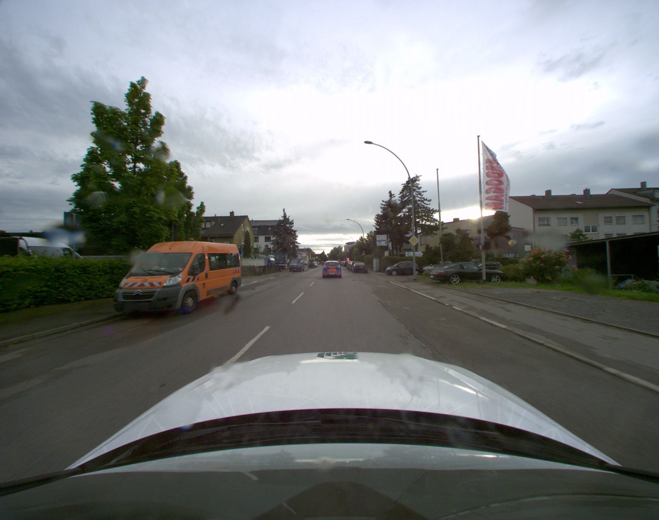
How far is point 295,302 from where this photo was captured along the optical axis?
8.99 metres

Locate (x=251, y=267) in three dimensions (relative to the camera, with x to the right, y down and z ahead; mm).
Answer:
(-9313, 1054, 27751)

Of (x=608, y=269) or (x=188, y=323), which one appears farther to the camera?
(x=608, y=269)

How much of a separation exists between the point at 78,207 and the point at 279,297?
32.2 ft

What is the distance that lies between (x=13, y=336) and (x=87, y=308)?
3.50 m

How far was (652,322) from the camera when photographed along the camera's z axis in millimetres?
5283

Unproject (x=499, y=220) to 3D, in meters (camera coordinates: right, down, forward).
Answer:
(19.55, -4.46, 29.10)

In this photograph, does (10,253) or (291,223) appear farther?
(291,223)

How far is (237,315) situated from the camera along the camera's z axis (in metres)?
7.27

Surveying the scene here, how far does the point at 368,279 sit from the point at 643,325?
582 inches

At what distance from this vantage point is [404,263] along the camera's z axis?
27.3 meters

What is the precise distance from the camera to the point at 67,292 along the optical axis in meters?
8.80

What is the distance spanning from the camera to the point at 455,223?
34.1 metres

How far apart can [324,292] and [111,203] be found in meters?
10.1

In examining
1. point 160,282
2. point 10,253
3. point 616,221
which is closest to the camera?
point 160,282

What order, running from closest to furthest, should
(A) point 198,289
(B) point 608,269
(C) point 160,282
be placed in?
1. (C) point 160,282
2. (A) point 198,289
3. (B) point 608,269

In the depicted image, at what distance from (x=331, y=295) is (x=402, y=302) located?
311 cm

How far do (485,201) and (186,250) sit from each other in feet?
47.1

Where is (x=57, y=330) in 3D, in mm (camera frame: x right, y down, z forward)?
(-6734, 1744, 6007)

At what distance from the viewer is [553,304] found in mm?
7511

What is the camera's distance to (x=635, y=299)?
8347 mm

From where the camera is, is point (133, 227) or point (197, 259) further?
point (133, 227)

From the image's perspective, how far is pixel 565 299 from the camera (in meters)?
8.19
